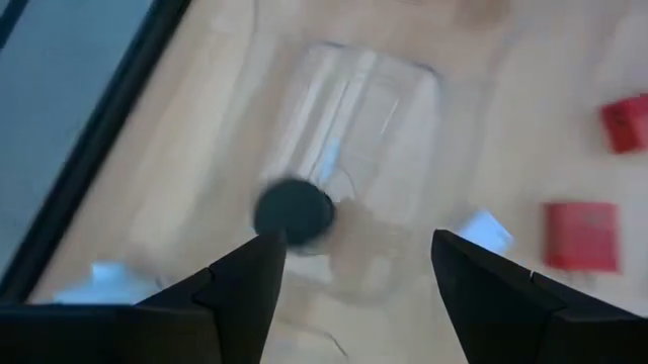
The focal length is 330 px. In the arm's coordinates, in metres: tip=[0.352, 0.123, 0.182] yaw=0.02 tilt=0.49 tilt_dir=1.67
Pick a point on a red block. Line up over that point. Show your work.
Red block: pixel (581, 244)
Where the gripper would land: (348, 236)
Offset right in the image ≈ 0.184 m
Offset up in the image ≈ -0.006 m
Image right, in the arm's axes = (cos(yaw), sin(yaw)) = (cos(0.02), sin(0.02)) = (1.000, 0.020)
Image up, in the arm's axes = (-sin(yaw), cos(yaw)) = (-0.020, 1.000)
Move = offset right × image right + offset up × image up = 0.184 × (1.000, 0.020) + (-0.006) × (-0.020, 1.000) = (0.184, -0.002) m
Target = tip + move = (0.352, 0.123) + (0.184, -0.002) = (0.536, 0.121) m
Length of the move = √(0.184² + (-0.002)²) = 0.184 m
Lined up before moving (within 0.02 m)? 0.184 ≥ 0.02, so no
